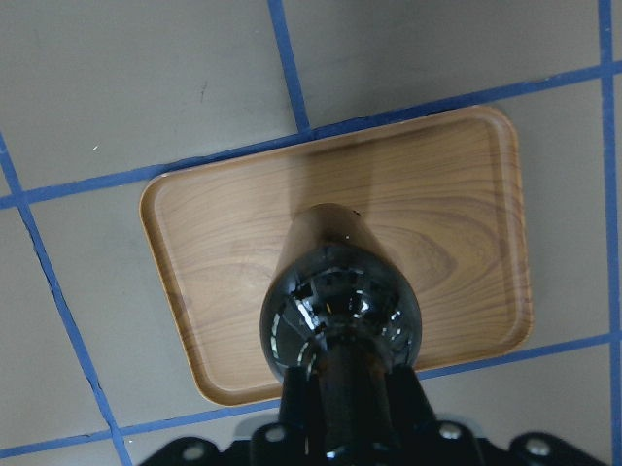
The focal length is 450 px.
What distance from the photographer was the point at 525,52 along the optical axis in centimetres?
34.8

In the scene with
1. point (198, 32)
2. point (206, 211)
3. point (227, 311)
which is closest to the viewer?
point (198, 32)

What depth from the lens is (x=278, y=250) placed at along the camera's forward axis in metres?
0.388

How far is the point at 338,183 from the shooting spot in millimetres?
372

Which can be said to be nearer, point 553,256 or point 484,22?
point 484,22

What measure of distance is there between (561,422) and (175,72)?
1.582 ft

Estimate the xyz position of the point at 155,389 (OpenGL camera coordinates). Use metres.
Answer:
(-0.151, -0.150, -0.427)

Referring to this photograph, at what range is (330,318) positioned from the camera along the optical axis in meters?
0.173

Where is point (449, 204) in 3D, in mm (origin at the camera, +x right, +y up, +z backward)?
(113, 23, -378)

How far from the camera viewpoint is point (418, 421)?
122 millimetres

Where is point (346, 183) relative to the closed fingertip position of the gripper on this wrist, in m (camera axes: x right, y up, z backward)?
(0.014, 0.098, -0.212)

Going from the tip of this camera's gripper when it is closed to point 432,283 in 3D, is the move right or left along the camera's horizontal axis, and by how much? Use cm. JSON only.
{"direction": "right", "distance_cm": 9.2}

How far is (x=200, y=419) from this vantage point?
43.7 centimetres

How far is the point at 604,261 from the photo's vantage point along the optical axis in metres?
0.398

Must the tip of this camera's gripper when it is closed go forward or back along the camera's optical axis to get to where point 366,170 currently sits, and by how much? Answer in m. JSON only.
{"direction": "forward", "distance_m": 0.209}

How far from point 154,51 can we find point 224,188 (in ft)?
0.383

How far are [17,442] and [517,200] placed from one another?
52.4 centimetres

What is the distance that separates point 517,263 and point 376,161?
6.11 inches

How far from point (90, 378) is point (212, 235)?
187mm

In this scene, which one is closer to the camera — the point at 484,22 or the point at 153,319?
the point at 484,22

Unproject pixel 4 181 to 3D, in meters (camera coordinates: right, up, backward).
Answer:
(-0.256, 0.042, -0.369)

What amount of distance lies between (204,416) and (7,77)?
339 mm

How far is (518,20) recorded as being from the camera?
341 millimetres

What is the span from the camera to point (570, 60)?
35.0 cm

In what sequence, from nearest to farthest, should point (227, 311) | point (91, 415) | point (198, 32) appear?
1. point (198, 32)
2. point (227, 311)
3. point (91, 415)

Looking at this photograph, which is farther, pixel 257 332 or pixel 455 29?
pixel 257 332

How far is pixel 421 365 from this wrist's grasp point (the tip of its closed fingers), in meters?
0.284
